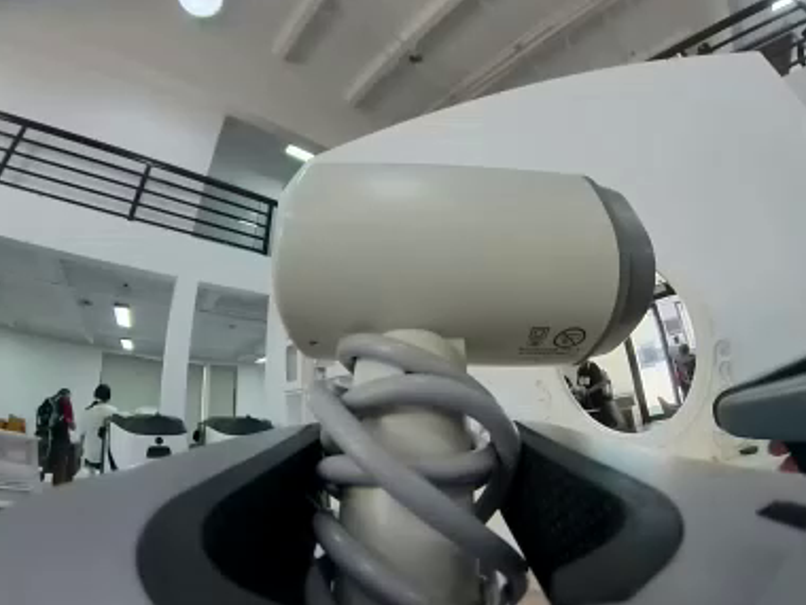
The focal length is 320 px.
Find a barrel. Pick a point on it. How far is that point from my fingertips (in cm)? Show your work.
Where the fingertips would meet: at (436, 416), depth ≈ 11.0 cm
Barrel: at (457, 255), depth ≈ 7.8 cm
Ahead = object depth - fingertip depth = 7.8 - 11.0 = -3.2 cm
Right of the fingertips ≈ 0.2 cm
Down from the fingertips ≈ -5.7 cm
Total distance = √(ahead² + right² + down²) = √((-3.2)² + 0.2² + (-5.7)²) = 6.5 cm
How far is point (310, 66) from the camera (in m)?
4.58
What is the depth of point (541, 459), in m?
0.07
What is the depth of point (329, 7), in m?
3.76
